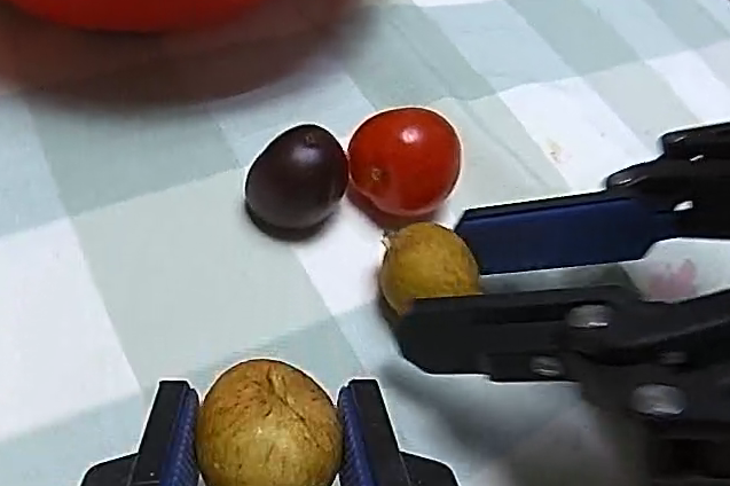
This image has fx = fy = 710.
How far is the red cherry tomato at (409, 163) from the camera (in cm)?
20.1
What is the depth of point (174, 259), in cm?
18.5
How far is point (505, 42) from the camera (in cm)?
27.6
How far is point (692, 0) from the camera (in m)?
0.356
